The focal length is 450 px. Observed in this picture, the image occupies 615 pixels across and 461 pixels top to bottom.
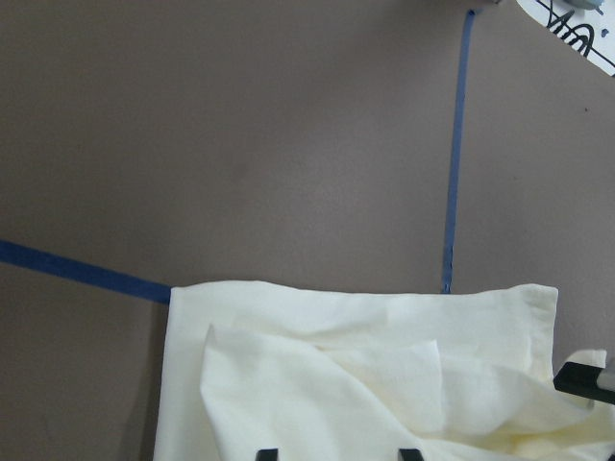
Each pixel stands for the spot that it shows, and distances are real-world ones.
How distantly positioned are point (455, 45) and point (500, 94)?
0.215ft

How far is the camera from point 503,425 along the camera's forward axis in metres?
0.29

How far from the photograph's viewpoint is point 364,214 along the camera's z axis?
0.32 meters

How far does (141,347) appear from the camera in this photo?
0.739 ft

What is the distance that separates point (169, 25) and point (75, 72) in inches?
2.68

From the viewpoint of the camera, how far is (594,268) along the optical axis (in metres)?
0.44

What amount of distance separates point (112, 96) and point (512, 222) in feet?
1.08

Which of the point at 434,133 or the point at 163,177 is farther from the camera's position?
the point at 434,133

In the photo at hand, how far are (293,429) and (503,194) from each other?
27.7 centimetres

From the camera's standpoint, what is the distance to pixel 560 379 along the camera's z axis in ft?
1.03

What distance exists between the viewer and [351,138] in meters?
0.33

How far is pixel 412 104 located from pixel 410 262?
13.5 centimetres

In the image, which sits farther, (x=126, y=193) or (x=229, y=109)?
(x=229, y=109)

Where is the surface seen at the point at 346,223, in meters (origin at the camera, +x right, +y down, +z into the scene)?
(0.026, -0.007, 0.306)

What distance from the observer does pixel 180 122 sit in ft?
0.87

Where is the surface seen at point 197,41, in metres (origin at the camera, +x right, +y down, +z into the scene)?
(-0.070, -0.122, 0.284)

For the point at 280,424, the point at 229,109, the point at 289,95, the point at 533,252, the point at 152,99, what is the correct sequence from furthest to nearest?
the point at 533,252
the point at 289,95
the point at 229,109
the point at 152,99
the point at 280,424

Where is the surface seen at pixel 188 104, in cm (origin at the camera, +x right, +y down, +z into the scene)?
(-7.2, -7.8, 27.1)

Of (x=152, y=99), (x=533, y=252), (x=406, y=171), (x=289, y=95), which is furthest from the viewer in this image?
(x=533, y=252)

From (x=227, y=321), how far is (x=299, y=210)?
0.09 metres

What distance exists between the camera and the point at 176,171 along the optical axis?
25.6 cm

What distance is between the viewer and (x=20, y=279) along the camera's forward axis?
208mm
